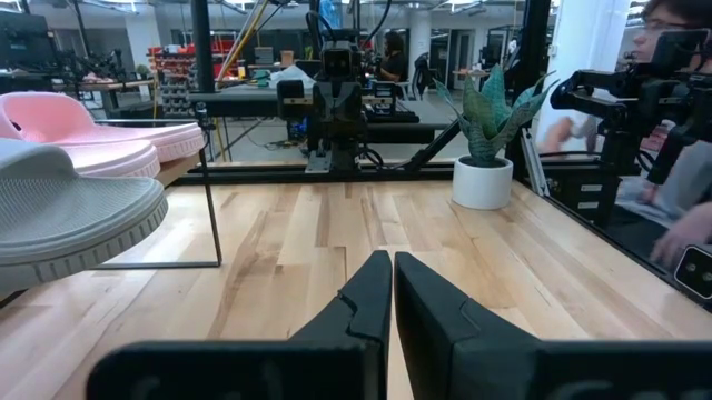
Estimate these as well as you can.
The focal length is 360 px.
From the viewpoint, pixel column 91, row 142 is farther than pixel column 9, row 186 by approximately fourteen centimetres.
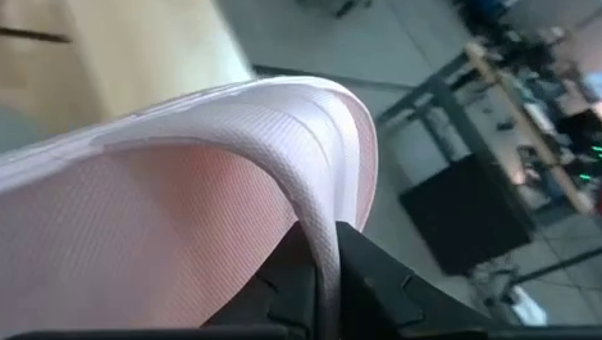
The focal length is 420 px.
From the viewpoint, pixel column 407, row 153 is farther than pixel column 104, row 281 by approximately two hundred ninety-three centimetres.
